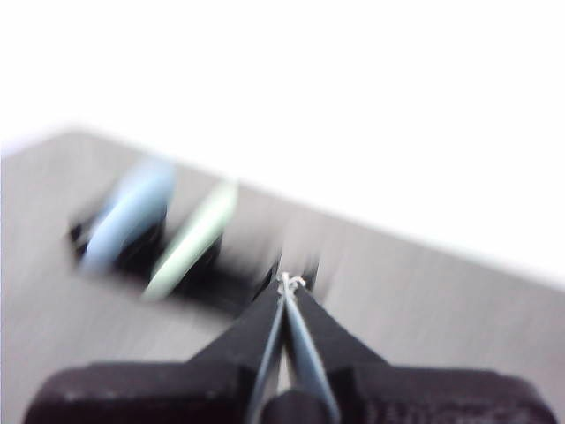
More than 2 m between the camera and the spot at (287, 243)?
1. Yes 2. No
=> 2
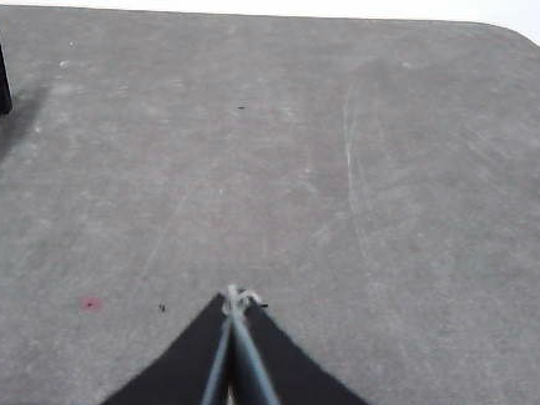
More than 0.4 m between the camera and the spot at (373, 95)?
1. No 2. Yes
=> 2
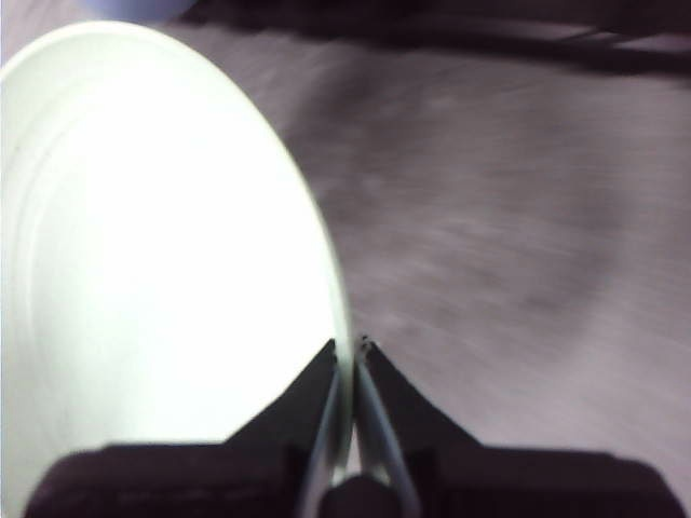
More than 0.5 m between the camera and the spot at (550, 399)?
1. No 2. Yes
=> 1
